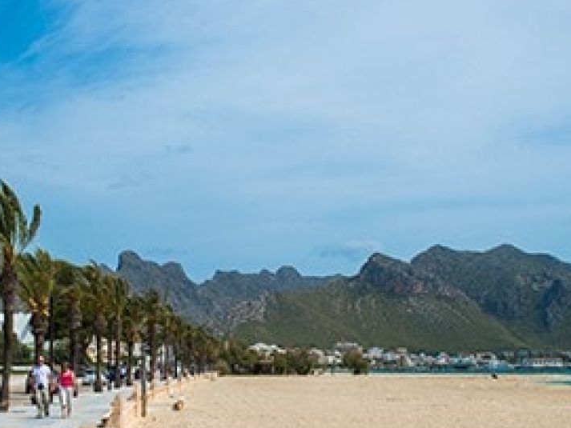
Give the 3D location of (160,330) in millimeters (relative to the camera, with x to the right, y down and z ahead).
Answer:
(-9002, 8423, 76478)

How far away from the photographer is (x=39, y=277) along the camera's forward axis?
1641 inches

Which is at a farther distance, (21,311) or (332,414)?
(21,311)

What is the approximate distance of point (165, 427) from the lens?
2809 cm

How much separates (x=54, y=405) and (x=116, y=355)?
19688mm

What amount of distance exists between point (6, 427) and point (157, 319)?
147 feet

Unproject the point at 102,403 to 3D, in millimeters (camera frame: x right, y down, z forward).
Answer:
(-6538, 6795, 37798)

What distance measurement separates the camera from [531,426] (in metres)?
33.0

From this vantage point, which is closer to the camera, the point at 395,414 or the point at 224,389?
the point at 395,414

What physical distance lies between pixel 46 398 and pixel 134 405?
2567 mm

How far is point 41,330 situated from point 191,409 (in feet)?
22.8

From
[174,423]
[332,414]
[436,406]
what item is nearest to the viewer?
[174,423]

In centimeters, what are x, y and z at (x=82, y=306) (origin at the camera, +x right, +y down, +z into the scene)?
(-1171, 536, 6124)

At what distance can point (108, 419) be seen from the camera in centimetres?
1873

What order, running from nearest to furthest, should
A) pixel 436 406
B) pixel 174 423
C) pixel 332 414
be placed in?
pixel 174 423 → pixel 332 414 → pixel 436 406

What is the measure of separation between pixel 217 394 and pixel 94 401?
65.2 ft

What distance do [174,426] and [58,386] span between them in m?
5.39

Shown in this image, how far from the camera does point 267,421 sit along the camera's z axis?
110 ft

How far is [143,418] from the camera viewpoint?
3085 centimetres

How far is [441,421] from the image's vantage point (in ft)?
117

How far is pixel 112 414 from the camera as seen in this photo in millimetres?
18496

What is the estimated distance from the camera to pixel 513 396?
65.1 metres

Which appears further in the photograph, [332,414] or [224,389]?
[224,389]
